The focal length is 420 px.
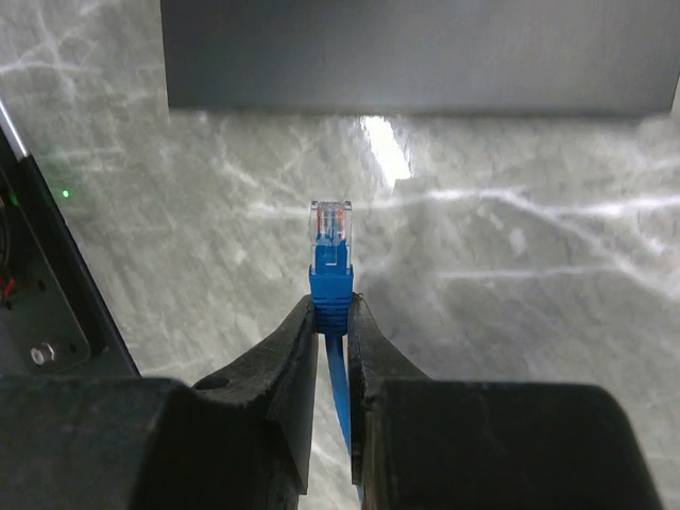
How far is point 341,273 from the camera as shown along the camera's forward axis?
0.131m

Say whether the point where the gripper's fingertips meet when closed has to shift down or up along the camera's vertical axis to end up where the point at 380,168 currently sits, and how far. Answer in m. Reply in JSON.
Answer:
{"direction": "up", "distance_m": 0.050}

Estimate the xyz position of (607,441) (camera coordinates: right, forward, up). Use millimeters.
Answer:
(20, 32, -14)

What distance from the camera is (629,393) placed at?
142 mm

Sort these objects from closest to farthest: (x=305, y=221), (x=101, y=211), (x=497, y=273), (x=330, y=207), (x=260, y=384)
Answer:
(x=260, y=384) < (x=330, y=207) < (x=497, y=273) < (x=305, y=221) < (x=101, y=211)

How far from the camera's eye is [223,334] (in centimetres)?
20.8

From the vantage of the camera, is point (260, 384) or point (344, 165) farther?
point (344, 165)

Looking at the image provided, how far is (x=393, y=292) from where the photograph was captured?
16.7 cm

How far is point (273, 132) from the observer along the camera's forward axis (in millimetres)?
171

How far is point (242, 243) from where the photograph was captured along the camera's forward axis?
0.623 ft

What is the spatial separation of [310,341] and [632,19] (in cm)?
11.2

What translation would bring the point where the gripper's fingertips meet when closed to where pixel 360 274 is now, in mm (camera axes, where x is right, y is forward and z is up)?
(11, 21, 10)

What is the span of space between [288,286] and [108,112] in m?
0.124

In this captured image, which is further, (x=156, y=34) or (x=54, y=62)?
(x=54, y=62)

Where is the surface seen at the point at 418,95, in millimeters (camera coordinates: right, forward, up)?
(21, 124, 47)

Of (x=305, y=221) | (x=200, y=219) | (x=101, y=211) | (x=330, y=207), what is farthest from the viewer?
(x=101, y=211)

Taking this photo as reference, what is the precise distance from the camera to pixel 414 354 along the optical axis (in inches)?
6.69

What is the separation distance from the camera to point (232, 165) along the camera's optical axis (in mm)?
182

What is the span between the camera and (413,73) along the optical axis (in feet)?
0.403

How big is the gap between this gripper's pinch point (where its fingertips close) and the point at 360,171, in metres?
0.052

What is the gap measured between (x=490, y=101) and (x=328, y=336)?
0.084m

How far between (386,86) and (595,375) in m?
0.121

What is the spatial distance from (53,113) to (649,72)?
0.258m

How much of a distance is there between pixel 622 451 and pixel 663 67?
113 mm

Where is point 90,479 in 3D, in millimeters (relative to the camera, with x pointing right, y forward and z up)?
(-18, 29, -16)

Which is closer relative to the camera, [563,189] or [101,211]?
[563,189]

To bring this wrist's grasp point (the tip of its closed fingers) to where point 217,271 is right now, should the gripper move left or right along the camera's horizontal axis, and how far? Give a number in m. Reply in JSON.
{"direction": "left", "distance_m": 0.057}
